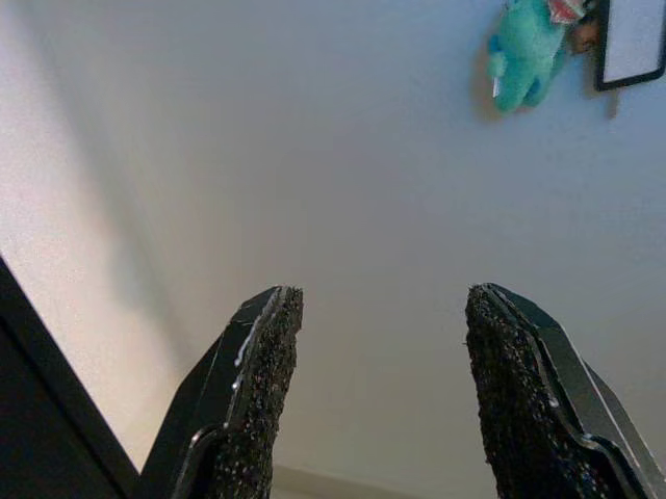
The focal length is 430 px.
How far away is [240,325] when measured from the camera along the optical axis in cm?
8.5

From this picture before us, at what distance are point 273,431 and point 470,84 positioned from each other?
0.45 m

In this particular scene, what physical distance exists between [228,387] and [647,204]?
522 mm

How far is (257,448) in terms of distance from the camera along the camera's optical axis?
0.08 metres

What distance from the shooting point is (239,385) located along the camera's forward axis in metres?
0.07

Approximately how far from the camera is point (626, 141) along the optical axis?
429mm

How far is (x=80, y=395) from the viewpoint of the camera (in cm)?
68.5

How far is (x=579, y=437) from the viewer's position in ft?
0.21

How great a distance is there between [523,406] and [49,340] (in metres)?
0.73

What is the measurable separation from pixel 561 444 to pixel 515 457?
0.043 ft

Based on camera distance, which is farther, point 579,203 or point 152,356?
point 152,356

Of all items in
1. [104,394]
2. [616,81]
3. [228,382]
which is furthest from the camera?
[104,394]

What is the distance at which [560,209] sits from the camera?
0.48 metres

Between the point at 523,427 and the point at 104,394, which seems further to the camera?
the point at 104,394

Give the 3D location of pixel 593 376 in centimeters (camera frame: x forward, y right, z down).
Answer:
(7.2, 4.4, 2.2)

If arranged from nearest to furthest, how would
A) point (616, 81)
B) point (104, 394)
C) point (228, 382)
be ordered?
point (228, 382) < point (616, 81) < point (104, 394)

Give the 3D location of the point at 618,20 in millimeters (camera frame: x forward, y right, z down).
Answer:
(371, 247, -201)

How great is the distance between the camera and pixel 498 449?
0.08 metres

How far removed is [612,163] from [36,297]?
75.4 centimetres

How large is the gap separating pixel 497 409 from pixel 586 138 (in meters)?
0.45

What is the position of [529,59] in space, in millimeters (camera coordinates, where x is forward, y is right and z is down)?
(386, 176, -173)

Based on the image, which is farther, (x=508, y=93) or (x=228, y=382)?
(x=508, y=93)

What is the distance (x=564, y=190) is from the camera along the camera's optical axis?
1.554 feet
